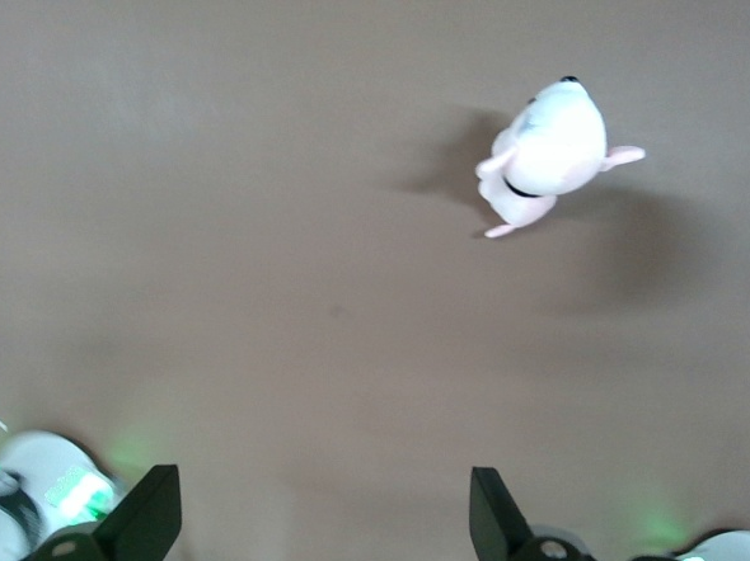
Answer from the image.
Question: how much to move the arm left or right and up or down so it lines up with the toy near (551, 151)
I need it in centimeters. Answer in a sentence.
Answer: In the wrist camera view, aligning the jaws with the toy near (551, 151) takes a move of 20 cm right and 19 cm up.

Question: Given the gripper's current pointing direction, how far ahead of the fingertips is the toy near (551, 151) in centimeters? Answer in a sentence.
Answer: In the gripper's forward direction, the gap from the tips to the toy near (551, 151) measures 33 cm.

